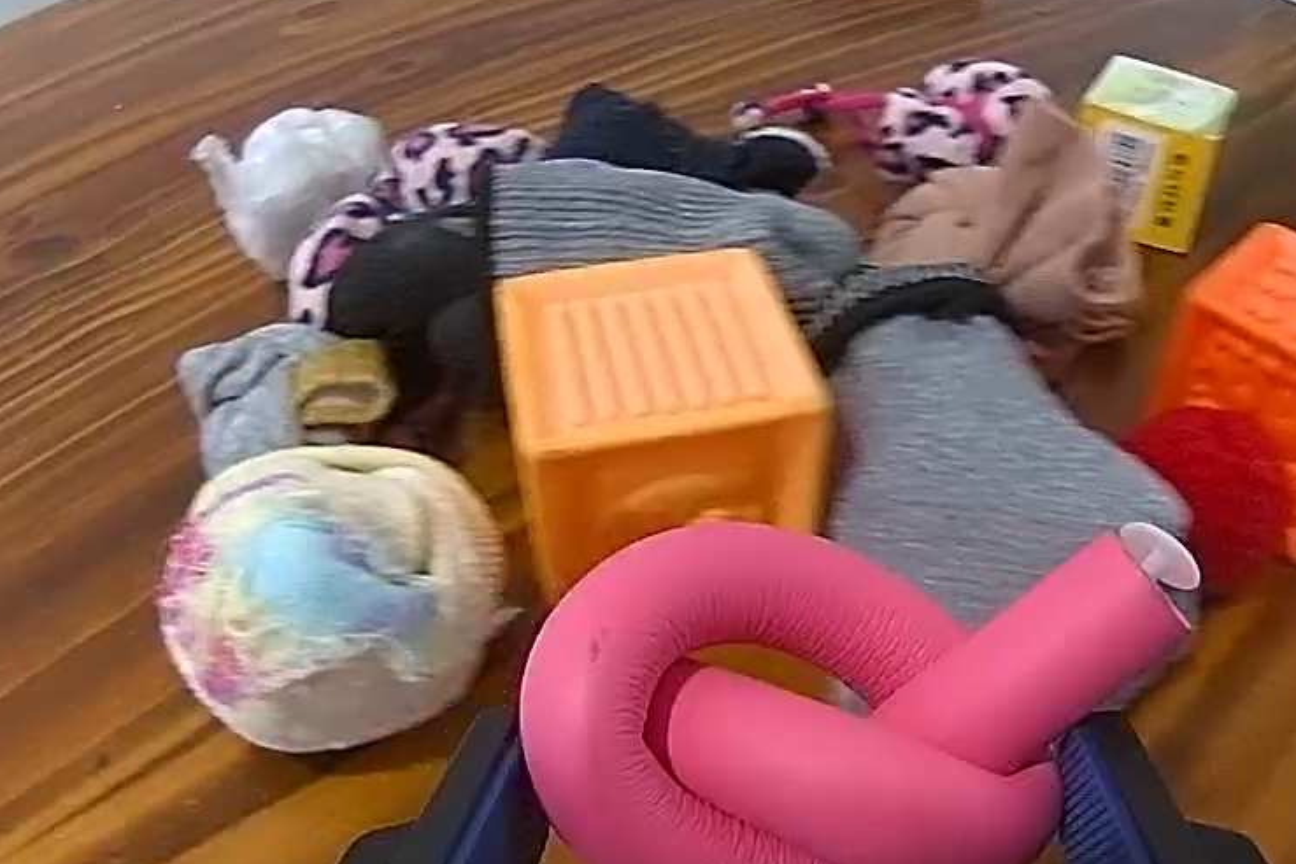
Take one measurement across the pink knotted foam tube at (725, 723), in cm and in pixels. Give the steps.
True span ≈ 5.7 cm
Endpoints: (517, 717), (1063, 733)
Span in pixels = √((1063 - 517)² + (733 - 717)²) = 546 px
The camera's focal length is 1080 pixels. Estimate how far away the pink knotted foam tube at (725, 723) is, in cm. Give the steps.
Depth = focal length × true span / span in pixels = 1080 × 5.7 / 546 = 11.3 cm
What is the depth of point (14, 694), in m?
0.184
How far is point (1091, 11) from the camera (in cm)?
52.2
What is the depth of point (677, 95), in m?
0.402
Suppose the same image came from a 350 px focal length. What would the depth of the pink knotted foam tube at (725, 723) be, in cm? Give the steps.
Depth = focal length × true span / span in pixels = 350 × 5.7 / 546 = 3.7 cm
